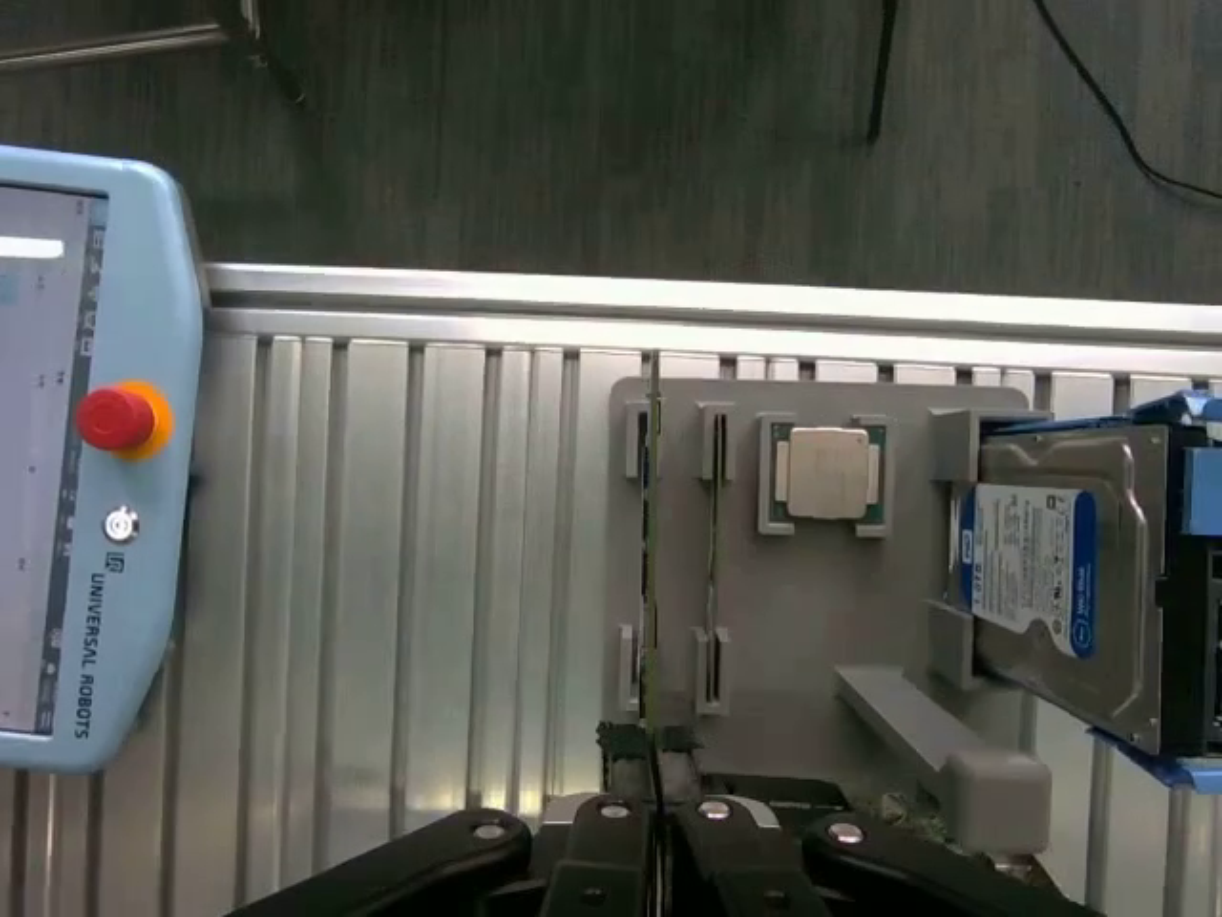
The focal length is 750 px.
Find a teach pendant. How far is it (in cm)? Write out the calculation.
Pixel: (77, 438)
Edge pixels: (102, 157), (102, 765)
Apparent span = 765 - 157 = 608 px
True span ~ 29.1 cm
Distance = focal length * true span / apparent span = 750 * 29.1 / 608 = 35.9 cm
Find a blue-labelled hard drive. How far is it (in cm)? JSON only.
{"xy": [1060, 574], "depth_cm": 27.4}
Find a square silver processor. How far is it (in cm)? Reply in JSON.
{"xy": [827, 474], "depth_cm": 36.0}
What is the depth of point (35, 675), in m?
0.358
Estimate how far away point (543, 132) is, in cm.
121.8
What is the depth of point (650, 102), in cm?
122.0
